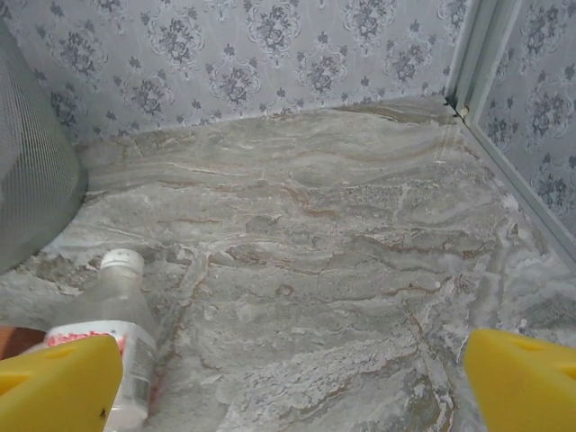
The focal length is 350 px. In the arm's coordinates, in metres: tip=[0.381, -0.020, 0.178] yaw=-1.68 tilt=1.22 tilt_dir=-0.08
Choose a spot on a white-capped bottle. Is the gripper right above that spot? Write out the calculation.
White-capped bottle: at (112, 308)
Going straight down, the gripper lands: below the picture
Offset right in the picture ~ -0.125 m
Offset up in the picture ~ 0.078 m
Picture right, in the arm's axes = (cos(yaw), sin(yaw)) = (cos(-1.68), sin(-1.68)) = (-0.109, -0.994)
Picture up, in the arm's axes = (-sin(yaw), cos(yaw)) = (0.994, -0.109)
Move = offset right * picture right + offset up * picture up = -0.125 * (-0.109, -0.994) + 0.078 * (0.994, -0.109) = (0.091, 0.116) m
New position = tip + move = (0.381, -0.020) + (0.091, 0.116) = (0.472, 0.096) m
Length of the move = sqrt(0.091**2 + 0.116**2) = 0.147 m
Lined up (within 0.02 m)? 0.147 >= 0.02, so no
